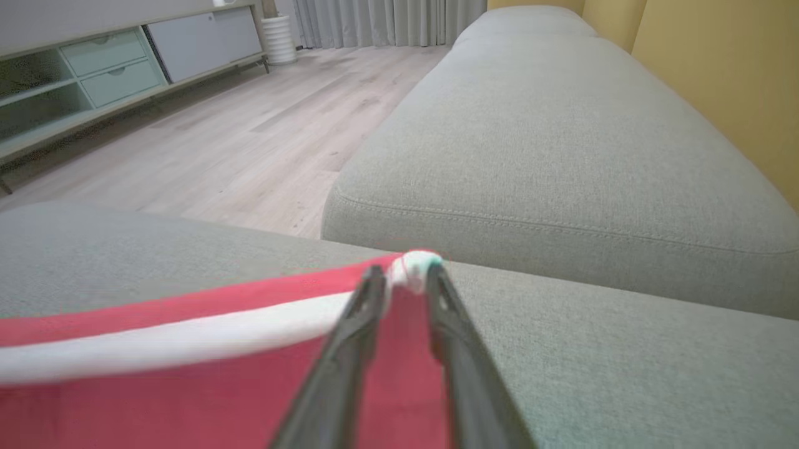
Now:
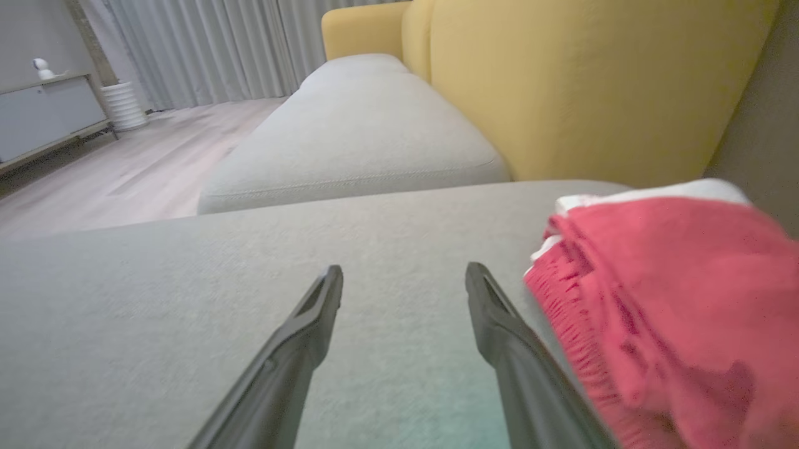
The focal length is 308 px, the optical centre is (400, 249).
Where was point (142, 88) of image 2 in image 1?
[297, 23]
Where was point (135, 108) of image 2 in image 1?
[288, 43]
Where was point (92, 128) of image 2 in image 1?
[248, 59]
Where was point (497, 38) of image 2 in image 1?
out of view
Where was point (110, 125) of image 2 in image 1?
[264, 57]
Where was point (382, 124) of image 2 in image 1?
[601, 130]
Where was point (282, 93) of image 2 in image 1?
[427, 43]
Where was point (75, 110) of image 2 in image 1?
[237, 39]
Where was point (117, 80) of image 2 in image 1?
[277, 12]
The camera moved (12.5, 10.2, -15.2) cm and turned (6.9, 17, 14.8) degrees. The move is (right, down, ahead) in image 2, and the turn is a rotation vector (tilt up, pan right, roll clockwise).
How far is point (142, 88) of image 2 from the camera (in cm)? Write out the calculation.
In image 1: (297, 23)
Lens distortion: too large to triangulate
Estimated depth ≈ 298.6 cm
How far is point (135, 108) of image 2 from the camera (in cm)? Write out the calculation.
In image 1: (288, 43)
Lens distortion: too large to triangulate
Estimated depth ≈ 257.0 cm
